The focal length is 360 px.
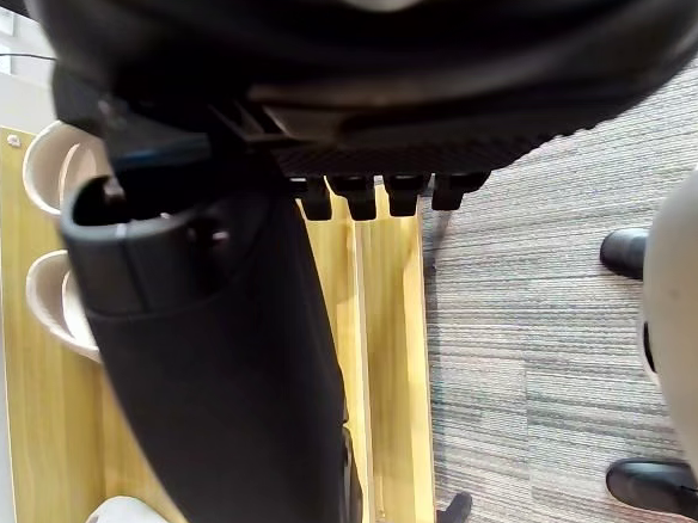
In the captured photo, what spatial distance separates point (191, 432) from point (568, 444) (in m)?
0.637

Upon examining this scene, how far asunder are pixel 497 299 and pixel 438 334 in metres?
0.123

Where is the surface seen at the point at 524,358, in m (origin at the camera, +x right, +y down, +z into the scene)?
(0.280, 0.155, 0.561)

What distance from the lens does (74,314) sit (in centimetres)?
25.5

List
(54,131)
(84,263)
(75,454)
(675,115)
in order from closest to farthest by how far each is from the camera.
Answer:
1. (84,263)
2. (54,131)
3. (75,454)
4. (675,115)

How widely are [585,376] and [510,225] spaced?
0.830ft

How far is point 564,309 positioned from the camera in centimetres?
53.1

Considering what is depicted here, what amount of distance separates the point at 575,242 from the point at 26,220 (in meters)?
0.658

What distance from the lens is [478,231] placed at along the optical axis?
1.979 feet

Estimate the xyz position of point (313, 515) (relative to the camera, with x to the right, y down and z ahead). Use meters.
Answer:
(-0.007, 0.048, 0.067)

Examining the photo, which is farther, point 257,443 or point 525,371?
point 525,371

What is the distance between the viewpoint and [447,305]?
2.065ft

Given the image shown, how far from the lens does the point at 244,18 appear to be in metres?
0.043

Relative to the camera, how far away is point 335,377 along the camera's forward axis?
70mm

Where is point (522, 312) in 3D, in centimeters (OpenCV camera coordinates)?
(27.8, 8.1, 56.3)

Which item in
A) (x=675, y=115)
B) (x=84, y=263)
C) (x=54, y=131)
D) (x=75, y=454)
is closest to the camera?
(x=84, y=263)

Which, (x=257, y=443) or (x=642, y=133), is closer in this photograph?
(x=257, y=443)

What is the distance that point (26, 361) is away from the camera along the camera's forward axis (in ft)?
1.089

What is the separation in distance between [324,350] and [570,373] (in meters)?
0.589

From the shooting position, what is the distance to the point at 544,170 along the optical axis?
1.807 ft

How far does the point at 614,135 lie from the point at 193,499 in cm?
63.8

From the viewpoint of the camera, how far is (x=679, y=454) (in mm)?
453
